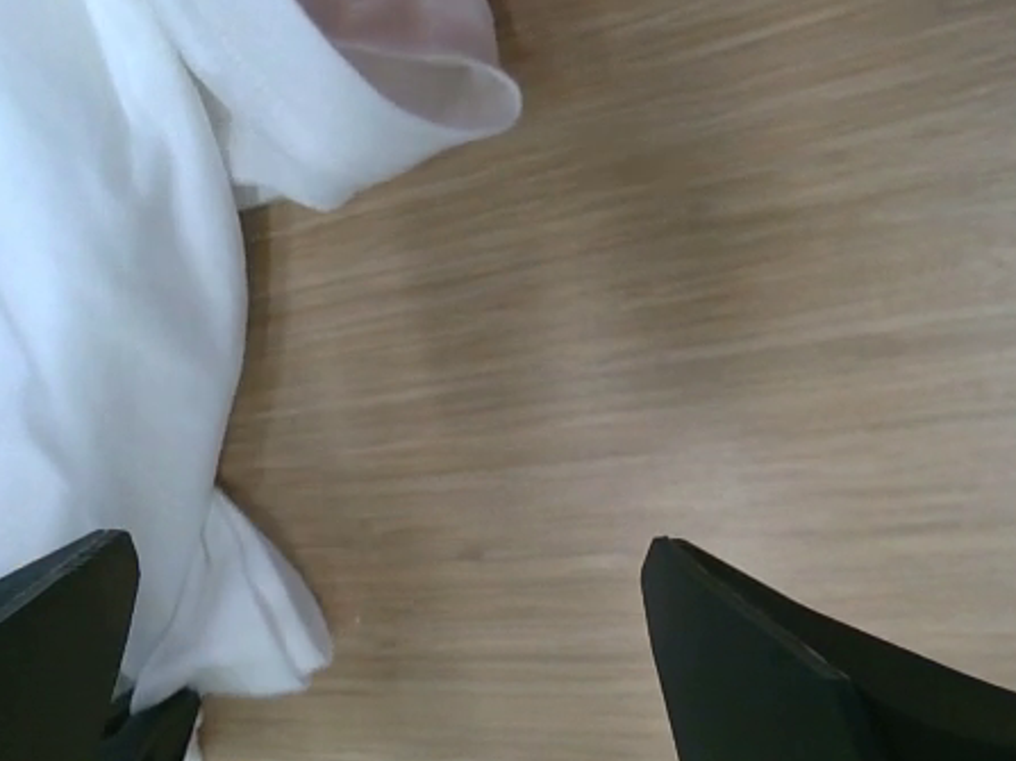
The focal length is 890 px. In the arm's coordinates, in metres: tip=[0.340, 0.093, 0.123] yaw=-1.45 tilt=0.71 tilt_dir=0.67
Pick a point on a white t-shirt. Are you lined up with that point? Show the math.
White t-shirt: pixel (28, 103)
Going straight down, the gripper lands at: (553, 414)
Offset right in the image ≈ -0.119 m
Offset up in the image ≈ 0.079 m
Image right, in the arm's axes = (cos(yaw), sin(yaw)) = (cos(-1.45), sin(-1.45)) = (0.121, -0.993)
Image up, in the arm's axes = (-sin(yaw), cos(yaw)) = (0.993, 0.121)
Move = offset right × image right + offset up × image up = -0.119 × (0.121, -0.993) + 0.079 × (0.993, 0.121) = (0.064, 0.128) m
New position = tip + move = (0.340, 0.093) + (0.064, 0.128) = (0.404, 0.221) m
Length of the move = √(0.064² + 0.128²) = 0.143 m
Lined up (within 0.02 m)? 0.143 ≥ 0.02, so no
